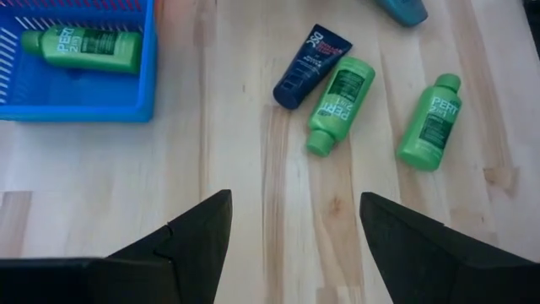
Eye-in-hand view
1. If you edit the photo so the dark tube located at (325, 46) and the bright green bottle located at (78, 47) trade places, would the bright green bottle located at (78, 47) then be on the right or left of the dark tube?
Right.
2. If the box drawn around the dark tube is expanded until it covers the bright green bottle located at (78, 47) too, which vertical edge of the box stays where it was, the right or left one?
Right.
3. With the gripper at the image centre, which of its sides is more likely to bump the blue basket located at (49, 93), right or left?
Left.
